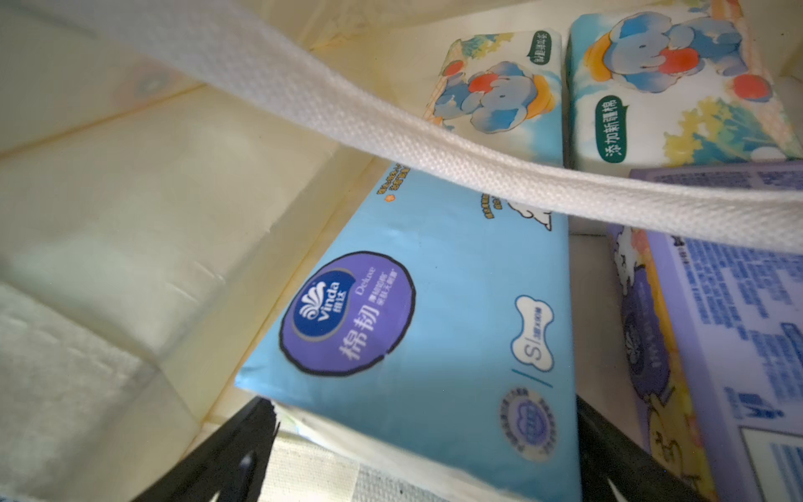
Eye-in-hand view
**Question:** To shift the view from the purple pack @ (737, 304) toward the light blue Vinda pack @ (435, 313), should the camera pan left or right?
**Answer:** left

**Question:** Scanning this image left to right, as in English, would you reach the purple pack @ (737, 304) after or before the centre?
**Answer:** after

